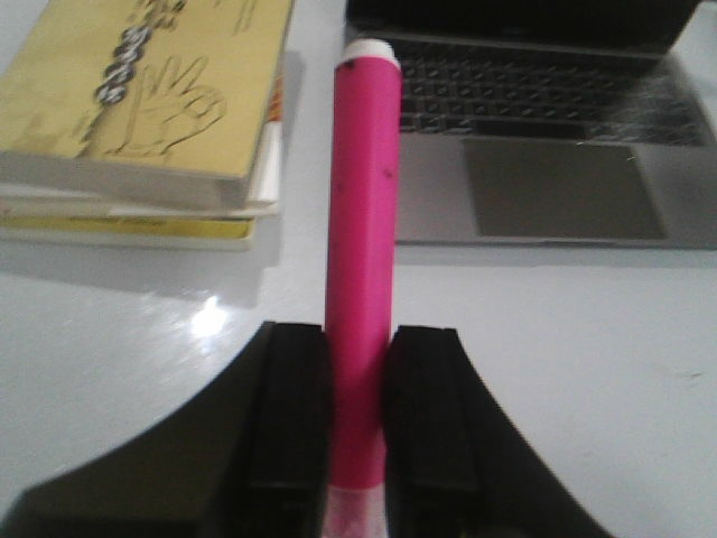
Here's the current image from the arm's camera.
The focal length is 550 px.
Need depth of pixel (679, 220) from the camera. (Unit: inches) 15.5 in
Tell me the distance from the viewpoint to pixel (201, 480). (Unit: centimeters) 6.6 cm
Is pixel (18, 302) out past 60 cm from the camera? No
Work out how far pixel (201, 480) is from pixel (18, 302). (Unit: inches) 11.4 in
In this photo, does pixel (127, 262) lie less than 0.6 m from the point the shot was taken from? Yes
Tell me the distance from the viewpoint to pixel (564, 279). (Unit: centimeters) 36.1 cm
